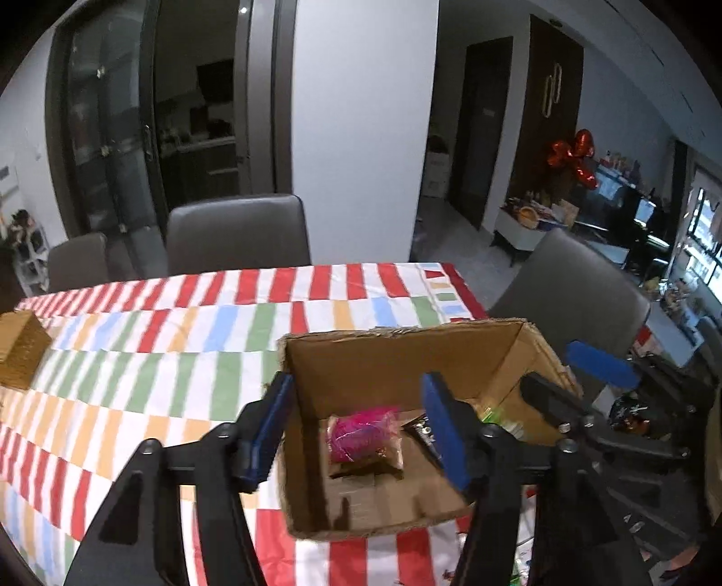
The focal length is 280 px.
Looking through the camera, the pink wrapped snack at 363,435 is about 9.3 inches away.
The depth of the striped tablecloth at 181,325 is 16.0 inches.
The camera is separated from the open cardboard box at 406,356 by 9.4 inches.
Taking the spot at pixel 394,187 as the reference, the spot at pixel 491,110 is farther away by 31.7 inches.
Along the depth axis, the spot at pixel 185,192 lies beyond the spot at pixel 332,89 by 72.1 inches.
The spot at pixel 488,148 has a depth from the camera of 87.7 inches.
